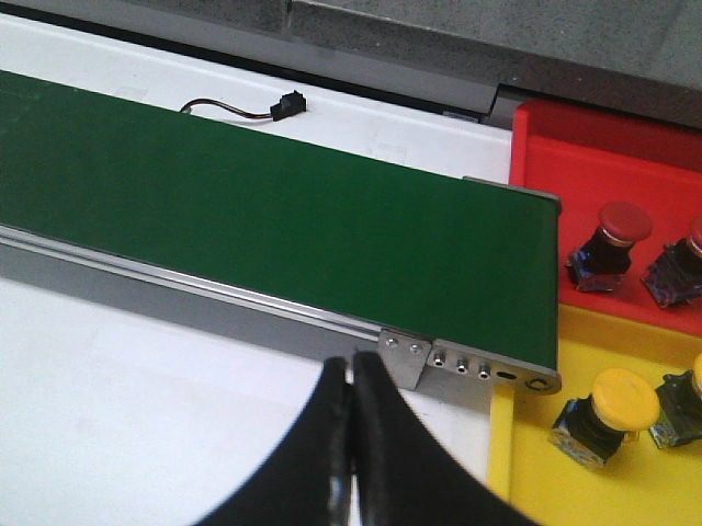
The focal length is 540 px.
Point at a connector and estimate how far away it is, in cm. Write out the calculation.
Location: (291, 104)
Opposite edges: (271, 111), (304, 99)
Size in pixels = √((304 - 271)² + (111 - 99)²) = 35 px
Real size ≈ 3.7 cm
Depth = focal length × real size / size in pixels = 540 × 3.7 / 35 = 57.1 cm
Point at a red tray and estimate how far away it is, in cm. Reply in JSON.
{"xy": [593, 158], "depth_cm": 56.2}
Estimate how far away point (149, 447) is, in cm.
34.9
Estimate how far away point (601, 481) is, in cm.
35.8
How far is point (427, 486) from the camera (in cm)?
6.8
